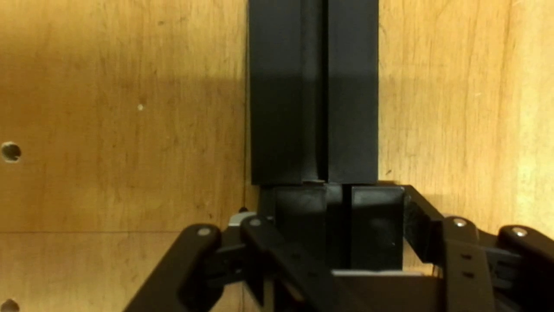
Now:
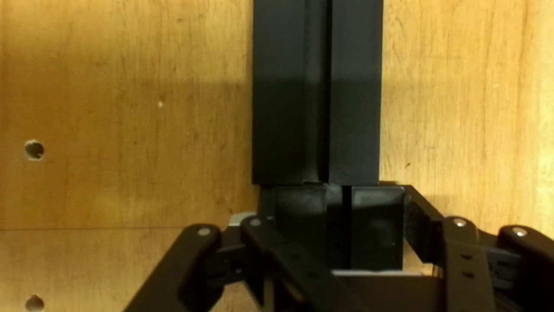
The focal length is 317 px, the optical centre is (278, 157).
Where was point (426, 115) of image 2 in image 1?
[408, 122]
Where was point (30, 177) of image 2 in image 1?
[7, 179]
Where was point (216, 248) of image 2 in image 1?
on the gripper
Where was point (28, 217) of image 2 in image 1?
[4, 220]
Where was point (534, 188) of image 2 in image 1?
[514, 197]
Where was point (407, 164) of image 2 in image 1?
[388, 171]
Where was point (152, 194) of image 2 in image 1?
[131, 198]
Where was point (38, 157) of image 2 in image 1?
[15, 159]
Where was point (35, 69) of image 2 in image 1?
[13, 70]
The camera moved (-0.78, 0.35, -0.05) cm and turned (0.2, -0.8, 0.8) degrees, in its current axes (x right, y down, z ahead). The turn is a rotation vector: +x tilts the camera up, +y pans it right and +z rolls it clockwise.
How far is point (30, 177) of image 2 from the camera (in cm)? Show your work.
Same point in image 1: (7, 179)
Lens distortion: small
With the camera's turn undone = (7, 179) rotated by (-0.2, 0.8, -0.8) degrees = (15, 184)
Parallax in x = 15 - 30 = -15 px
Pixels from centre = 15 - 278 = -263 px
Depth = (focal length * move right - pixels from centre * move ahead) / parallax = (317 * (-0.78) - (-263) * (-0.05)) / (-15) = (-247.26 - 13.15) / (-15) = -260.41 / (-15) = 17.4 cm
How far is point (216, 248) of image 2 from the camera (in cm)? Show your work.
Same point in image 1: it moves with the camera, so can't triangulate
Depth: about 10.9 cm
